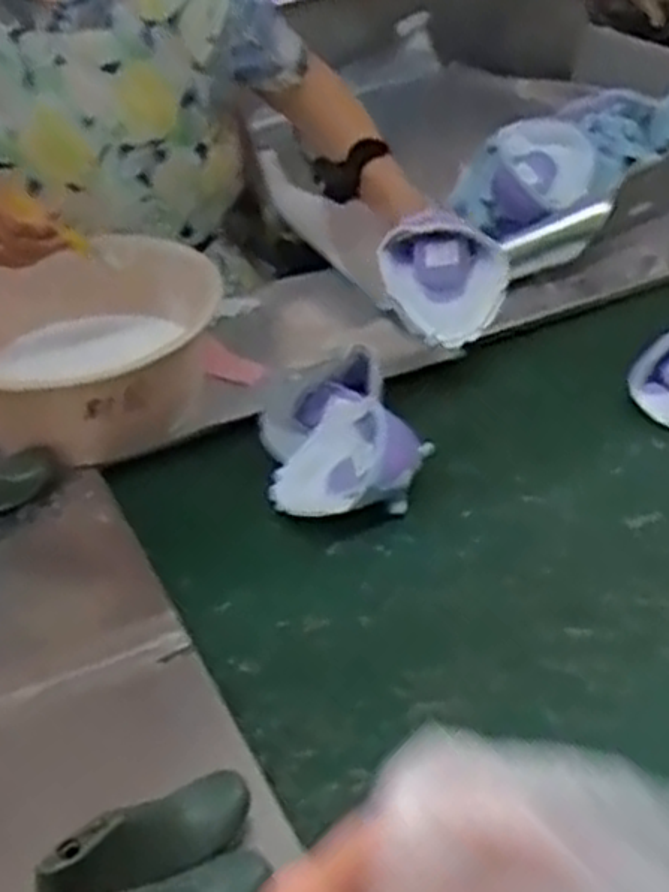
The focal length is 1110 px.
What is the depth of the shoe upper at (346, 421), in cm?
107.2
